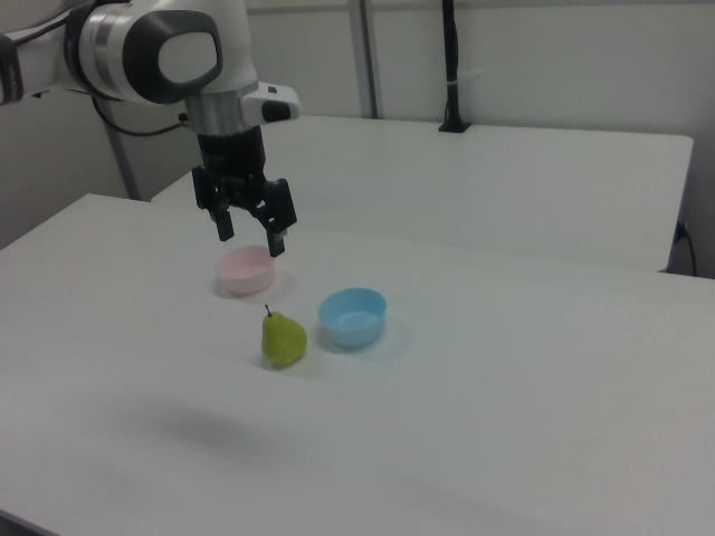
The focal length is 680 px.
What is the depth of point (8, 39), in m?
0.662
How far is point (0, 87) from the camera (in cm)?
65.4
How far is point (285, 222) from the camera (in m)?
0.828
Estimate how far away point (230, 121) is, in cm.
76.5
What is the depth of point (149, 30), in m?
0.648
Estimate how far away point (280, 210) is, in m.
0.815
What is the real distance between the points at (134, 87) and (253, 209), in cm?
21.6
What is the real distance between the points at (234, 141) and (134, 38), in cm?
17.2
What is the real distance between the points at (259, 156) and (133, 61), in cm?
20.2
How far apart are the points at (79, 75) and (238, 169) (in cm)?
19.5
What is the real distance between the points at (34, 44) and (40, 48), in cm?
0.8
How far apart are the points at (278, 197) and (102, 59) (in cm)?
24.4
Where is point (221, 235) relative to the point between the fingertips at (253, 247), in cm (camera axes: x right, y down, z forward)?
-4.3, -1.7, 1.1
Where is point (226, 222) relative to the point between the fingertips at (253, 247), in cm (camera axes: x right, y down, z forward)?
-3.8, -3.3, 1.1
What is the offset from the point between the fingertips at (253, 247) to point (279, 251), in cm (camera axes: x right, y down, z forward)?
4.0, 0.7, -4.0
